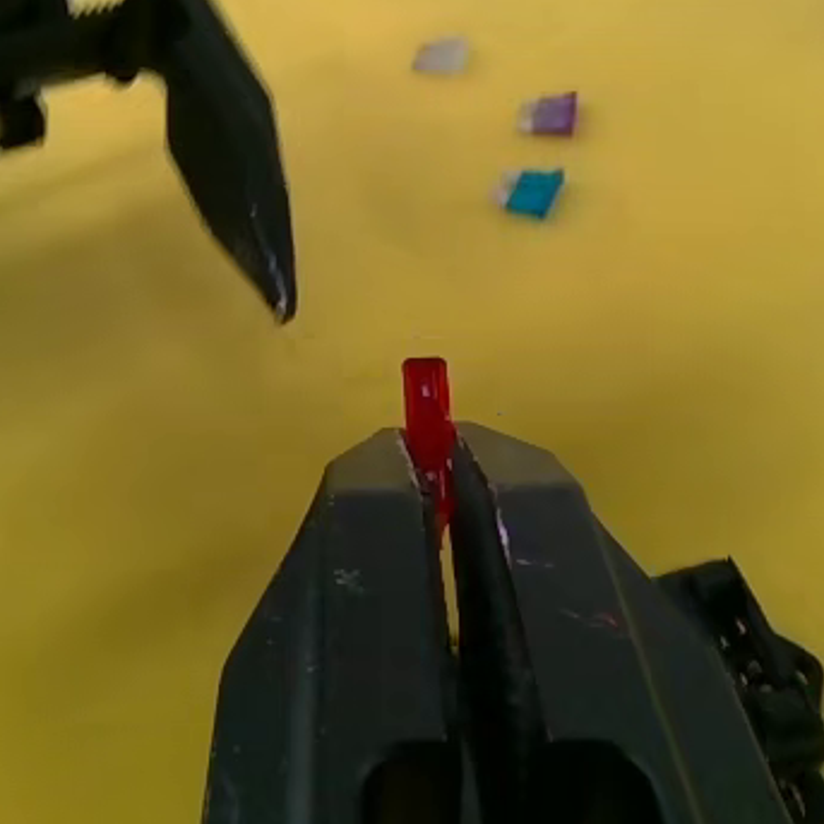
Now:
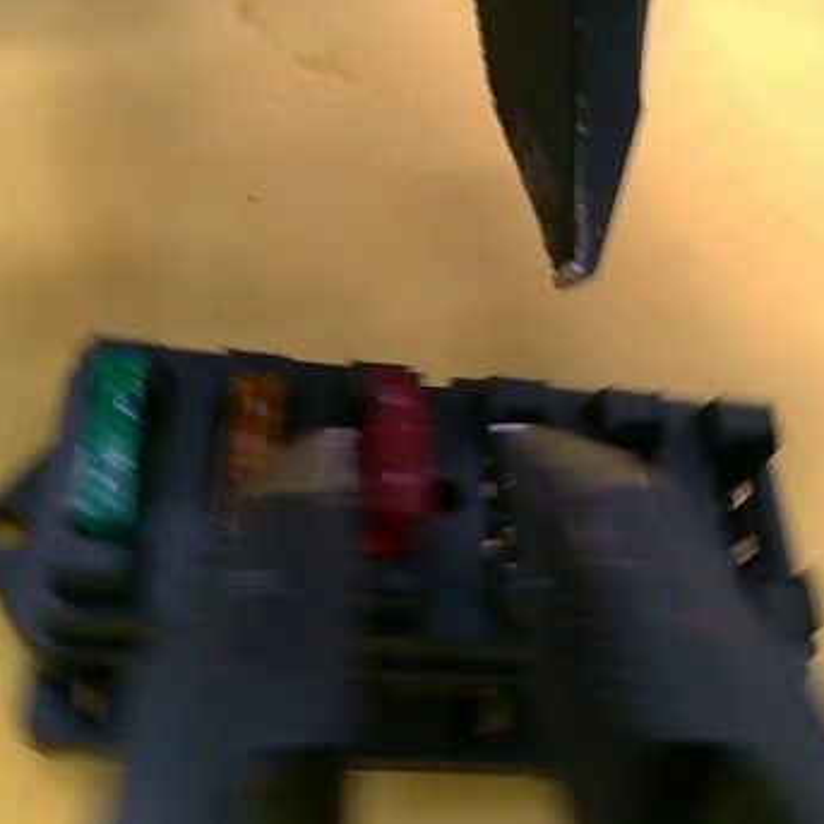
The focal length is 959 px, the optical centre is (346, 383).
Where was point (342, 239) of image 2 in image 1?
hidden
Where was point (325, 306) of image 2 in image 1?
hidden
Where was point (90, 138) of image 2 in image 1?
[177, 513]
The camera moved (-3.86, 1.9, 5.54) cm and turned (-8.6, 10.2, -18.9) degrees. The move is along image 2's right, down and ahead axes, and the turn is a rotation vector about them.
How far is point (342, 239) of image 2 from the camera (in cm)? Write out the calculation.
In image 1: hidden, so can't triangulate
Depth by eye ≈ 16.3 cm
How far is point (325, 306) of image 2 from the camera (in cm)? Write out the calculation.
In image 1: hidden, so can't triangulate
Depth by eye ≈ 15.5 cm
